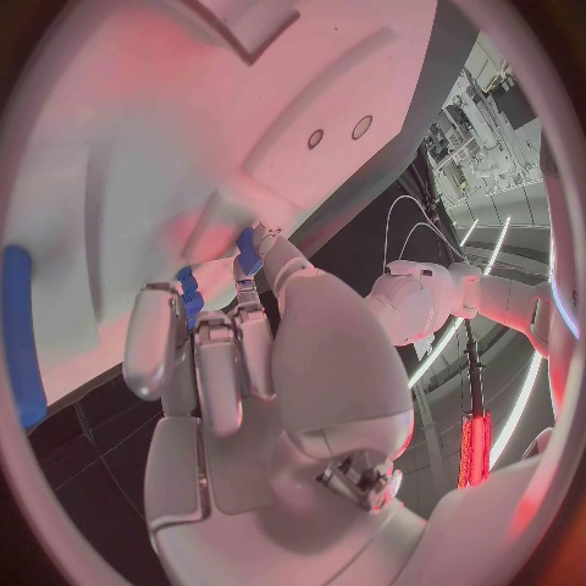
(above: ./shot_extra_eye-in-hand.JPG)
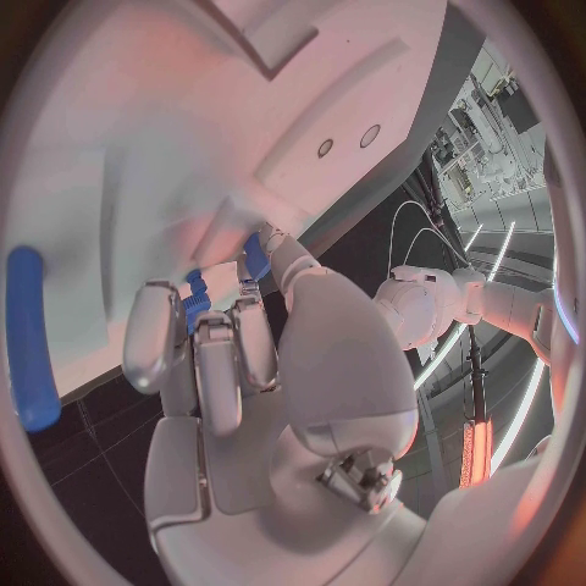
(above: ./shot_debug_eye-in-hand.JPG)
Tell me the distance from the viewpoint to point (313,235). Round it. 30cm, roughly.
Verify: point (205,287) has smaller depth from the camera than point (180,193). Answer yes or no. no
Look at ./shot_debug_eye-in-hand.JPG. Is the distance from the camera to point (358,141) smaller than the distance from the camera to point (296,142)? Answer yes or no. no
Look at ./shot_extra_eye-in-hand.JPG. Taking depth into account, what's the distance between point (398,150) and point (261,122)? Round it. Estimated: 33cm.
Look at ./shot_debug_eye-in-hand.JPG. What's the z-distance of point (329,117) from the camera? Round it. Close to 7cm.
